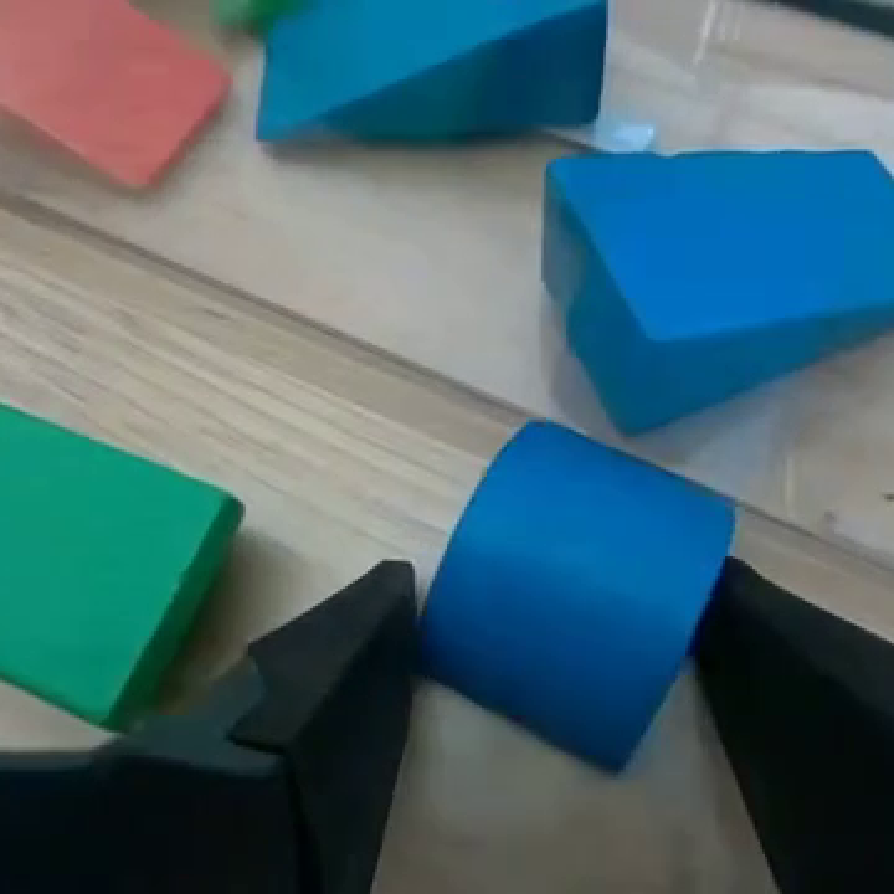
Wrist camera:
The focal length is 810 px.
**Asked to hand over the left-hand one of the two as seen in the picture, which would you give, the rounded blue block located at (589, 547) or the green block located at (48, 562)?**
the green block

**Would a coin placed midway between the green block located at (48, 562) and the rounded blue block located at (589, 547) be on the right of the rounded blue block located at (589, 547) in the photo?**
no

